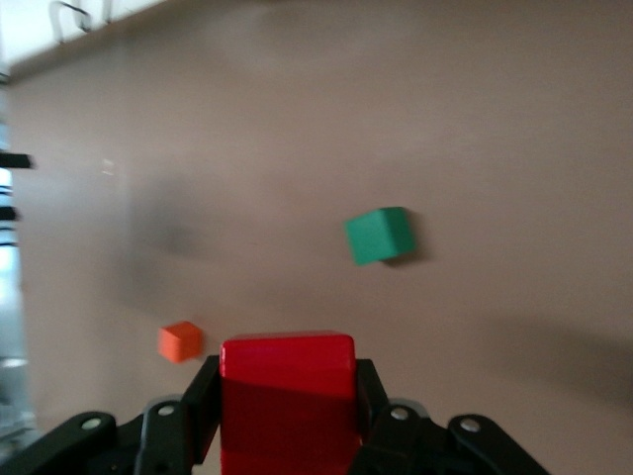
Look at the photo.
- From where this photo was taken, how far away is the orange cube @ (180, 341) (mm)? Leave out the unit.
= 621
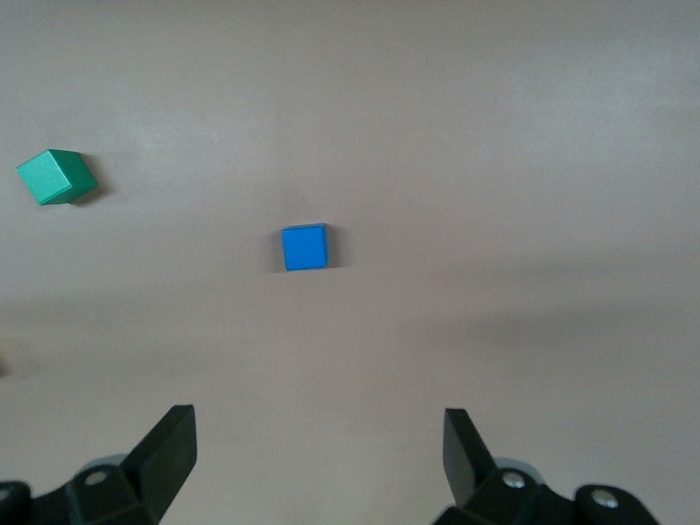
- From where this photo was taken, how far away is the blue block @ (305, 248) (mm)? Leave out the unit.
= 499
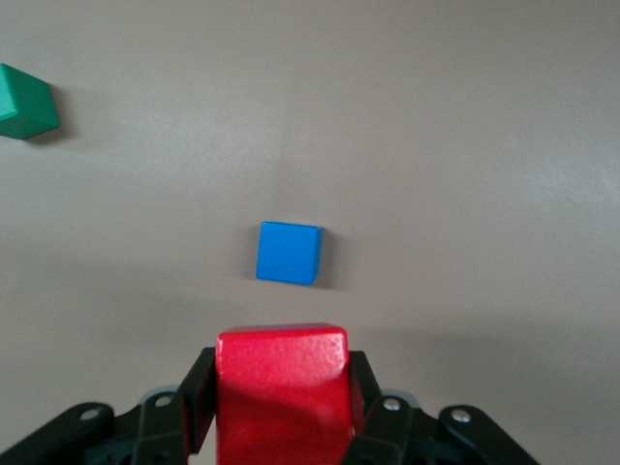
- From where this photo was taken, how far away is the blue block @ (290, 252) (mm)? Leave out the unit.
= 310
